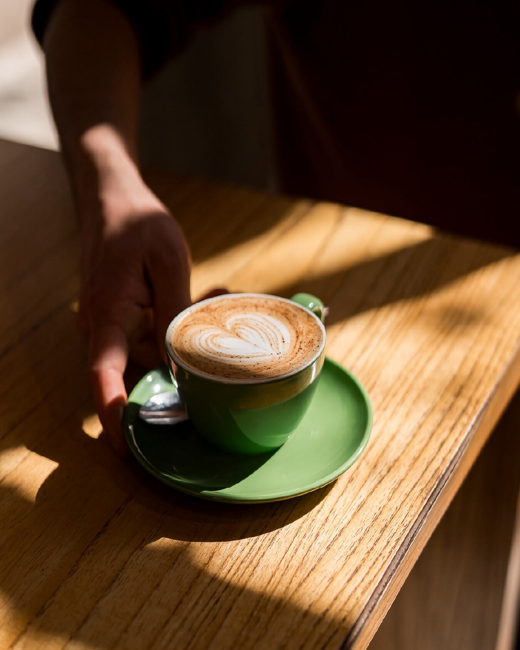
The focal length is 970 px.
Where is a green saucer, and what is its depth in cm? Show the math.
Position in the image: (264, 471)
Edges: (135, 456), (369, 434)
Size in the image = sqrt((369 - 135)**2 + (456 - 434)**2) = 235 px
True size ~ 14.4 cm
Depth = focal length * true size / size in the image = 970 * 14.4 / 235 = 59.4 cm
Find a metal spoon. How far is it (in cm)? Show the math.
Position in the image: (163, 409)
Edges: (139, 411), (183, 408)
Size in the image = sqrt((183 - 139)**2 + (411 - 408)**2) = 44 px
True size ~ 2.8 cm
Depth = focal length * true size / size in the image = 970 * 2.8 / 44 = 61.7 cm
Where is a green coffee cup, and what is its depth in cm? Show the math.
Position in the image: (247, 400)
Edges: (189, 418), (320, 370)
Size in the image = sqrt((320 - 189)**2 + (418 - 370)**2) = 140 px
True size ~ 8.3 cm
Depth = focal length * true size / size in the image = 970 * 8.3 / 140 = 57.5 cm
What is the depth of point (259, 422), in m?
0.57
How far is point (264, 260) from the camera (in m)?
0.81
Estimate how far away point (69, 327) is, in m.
0.73
